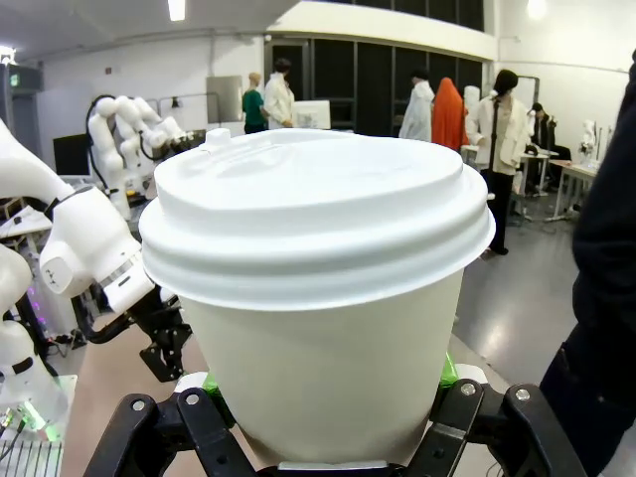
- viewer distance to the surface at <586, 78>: 4.38 meters
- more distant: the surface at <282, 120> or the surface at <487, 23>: the surface at <487, 23>
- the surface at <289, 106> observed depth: 3.97 meters
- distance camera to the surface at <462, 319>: 2.42 meters
